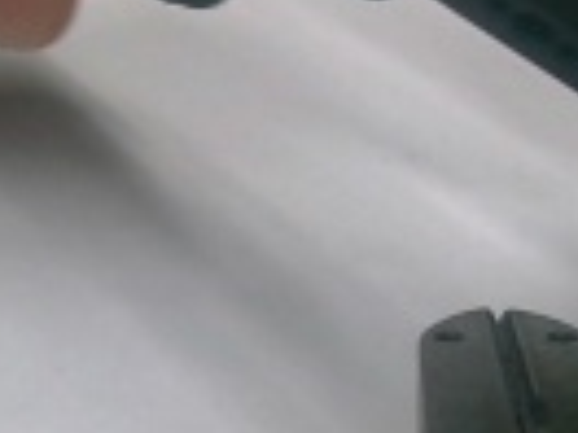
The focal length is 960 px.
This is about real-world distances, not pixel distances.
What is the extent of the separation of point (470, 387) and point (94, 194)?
0.120 m

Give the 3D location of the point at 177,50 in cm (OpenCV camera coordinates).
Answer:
(-2.3, -3.6, 22.2)

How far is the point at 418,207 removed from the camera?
0.598 feet

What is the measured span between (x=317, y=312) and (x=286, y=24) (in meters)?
0.085

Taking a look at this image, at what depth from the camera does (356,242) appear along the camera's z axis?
0.582 ft

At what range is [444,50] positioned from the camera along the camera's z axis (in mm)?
215

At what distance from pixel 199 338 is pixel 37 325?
2.9cm

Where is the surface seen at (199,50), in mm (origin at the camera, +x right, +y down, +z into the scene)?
(-19, -36, 222)

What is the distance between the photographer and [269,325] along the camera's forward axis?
16.6cm

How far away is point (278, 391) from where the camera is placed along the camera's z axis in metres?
0.156

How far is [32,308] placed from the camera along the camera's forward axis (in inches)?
6.83

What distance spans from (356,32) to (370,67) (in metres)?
0.013

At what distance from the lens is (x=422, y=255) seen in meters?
0.174

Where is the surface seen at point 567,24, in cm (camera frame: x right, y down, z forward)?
(3.4, -2.3, 11.6)

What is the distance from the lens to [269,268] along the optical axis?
0.175m

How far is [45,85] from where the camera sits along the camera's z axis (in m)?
0.217
